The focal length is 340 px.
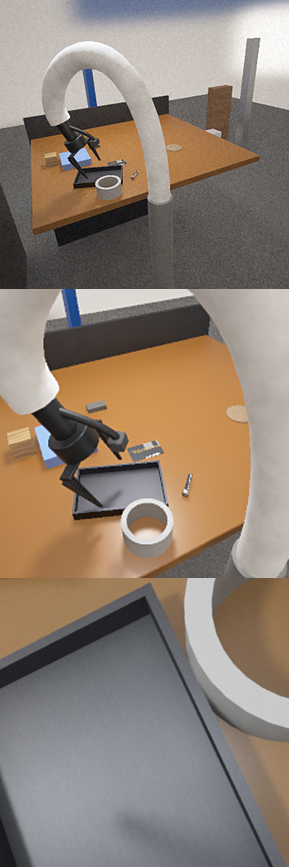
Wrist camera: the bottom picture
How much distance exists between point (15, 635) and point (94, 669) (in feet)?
0.175

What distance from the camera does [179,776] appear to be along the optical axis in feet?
0.552

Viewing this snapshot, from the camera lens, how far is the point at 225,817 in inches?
6.43

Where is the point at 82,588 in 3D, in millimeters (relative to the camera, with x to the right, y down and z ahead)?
(-34, -75, 191)

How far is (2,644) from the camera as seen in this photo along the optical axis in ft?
0.635

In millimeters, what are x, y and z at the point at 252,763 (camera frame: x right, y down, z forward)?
(52, 20, 168)

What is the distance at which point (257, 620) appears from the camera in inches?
6.92

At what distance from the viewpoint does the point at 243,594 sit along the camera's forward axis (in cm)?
17.8

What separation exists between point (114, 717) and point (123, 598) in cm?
5.8

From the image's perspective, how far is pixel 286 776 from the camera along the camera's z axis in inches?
6.49

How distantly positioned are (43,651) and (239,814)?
123 mm

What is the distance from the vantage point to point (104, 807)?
6.75 inches

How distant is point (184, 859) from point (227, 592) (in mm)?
132

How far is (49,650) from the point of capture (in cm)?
17.0

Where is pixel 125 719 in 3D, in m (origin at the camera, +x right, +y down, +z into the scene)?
(-0.010, -0.001, 0.175)

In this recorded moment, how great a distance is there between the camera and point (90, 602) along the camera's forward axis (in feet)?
0.621

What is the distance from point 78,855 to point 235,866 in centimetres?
7.6
